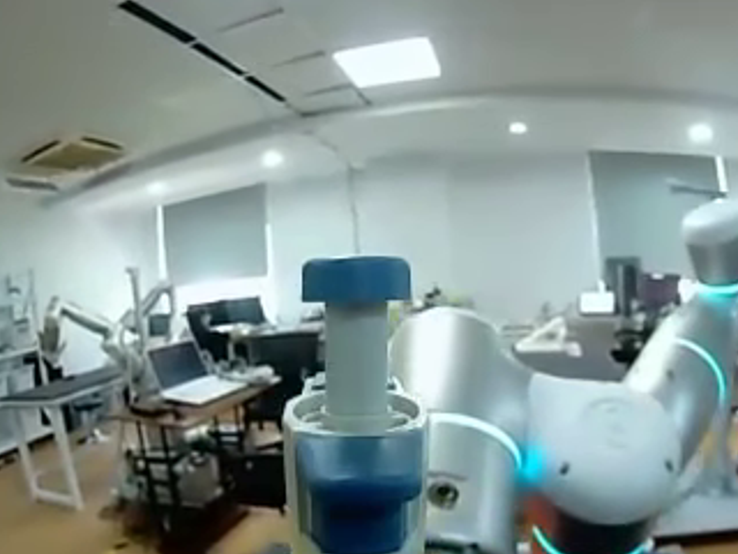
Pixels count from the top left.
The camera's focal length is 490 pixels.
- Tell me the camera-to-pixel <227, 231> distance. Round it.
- Measured from the camera, pixel <227, 231> is 19 ft away.
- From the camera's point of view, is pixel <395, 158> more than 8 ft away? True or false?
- true
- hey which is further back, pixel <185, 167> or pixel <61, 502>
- Between pixel <185, 167> and pixel <61, 502>, the more distant from the lens is pixel <185, 167>.
